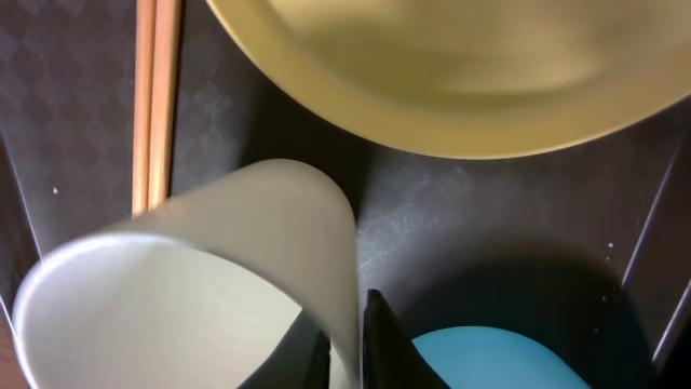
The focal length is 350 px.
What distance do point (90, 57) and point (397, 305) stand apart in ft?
0.543

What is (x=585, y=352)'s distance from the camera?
15.7 cm

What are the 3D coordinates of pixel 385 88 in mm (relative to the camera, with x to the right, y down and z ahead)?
(16, -37, 125)

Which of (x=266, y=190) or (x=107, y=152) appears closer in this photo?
(x=266, y=190)

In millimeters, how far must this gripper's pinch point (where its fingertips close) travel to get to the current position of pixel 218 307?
56

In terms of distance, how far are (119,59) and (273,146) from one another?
6.9 centimetres

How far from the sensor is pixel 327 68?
0.125 metres

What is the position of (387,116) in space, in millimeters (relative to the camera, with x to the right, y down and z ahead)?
(16, -27, 124)

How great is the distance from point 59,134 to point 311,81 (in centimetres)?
11.7

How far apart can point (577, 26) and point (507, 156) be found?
47 mm

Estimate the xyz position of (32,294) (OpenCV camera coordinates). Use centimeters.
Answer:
(-6.8, 2.2, 7.6)

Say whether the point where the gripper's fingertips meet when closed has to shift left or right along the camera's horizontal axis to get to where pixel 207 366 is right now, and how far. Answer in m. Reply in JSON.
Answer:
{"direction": "left", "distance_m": 0.044}

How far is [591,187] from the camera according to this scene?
131mm

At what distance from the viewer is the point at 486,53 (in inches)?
4.63

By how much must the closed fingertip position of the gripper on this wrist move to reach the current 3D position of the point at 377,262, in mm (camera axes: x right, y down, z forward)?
(16, -5, 59)

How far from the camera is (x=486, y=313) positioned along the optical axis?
0.157 meters

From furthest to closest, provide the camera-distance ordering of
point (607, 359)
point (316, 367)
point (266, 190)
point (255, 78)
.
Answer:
1. point (607, 359)
2. point (255, 78)
3. point (266, 190)
4. point (316, 367)

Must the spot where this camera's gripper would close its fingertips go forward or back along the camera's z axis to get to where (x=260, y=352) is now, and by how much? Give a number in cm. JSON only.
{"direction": "forward", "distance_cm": 3.0}

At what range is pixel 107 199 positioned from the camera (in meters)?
0.160

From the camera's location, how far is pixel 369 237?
0.150 metres

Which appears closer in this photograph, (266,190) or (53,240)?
(266,190)

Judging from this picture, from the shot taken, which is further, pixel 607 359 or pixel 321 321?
pixel 607 359

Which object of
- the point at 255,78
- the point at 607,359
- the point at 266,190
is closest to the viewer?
the point at 266,190

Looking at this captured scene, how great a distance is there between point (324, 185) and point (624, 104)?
0.101 meters

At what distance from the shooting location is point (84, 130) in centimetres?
14.9

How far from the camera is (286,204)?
10.3cm
